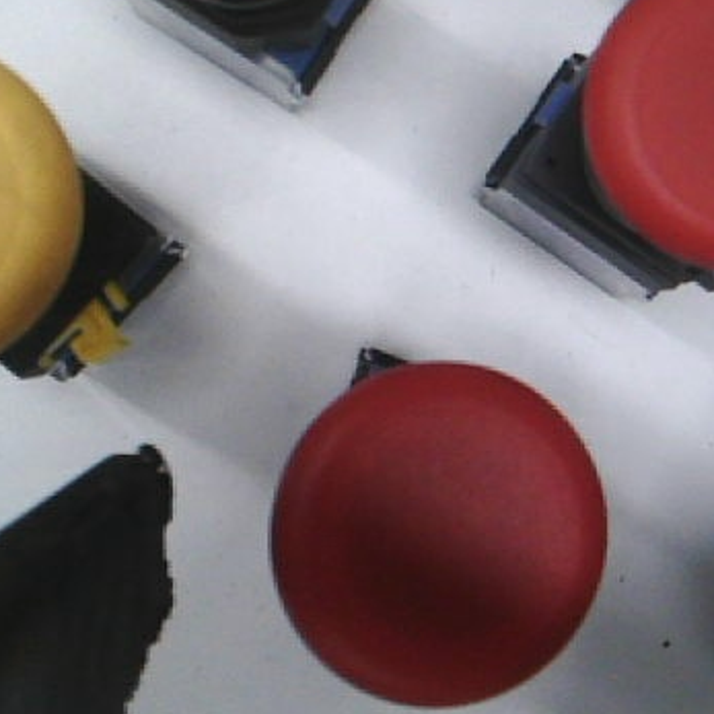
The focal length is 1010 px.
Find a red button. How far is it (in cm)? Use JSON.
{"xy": [437, 529], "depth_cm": 11.2}
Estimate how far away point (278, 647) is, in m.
0.182
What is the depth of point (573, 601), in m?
0.115
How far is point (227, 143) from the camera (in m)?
0.185
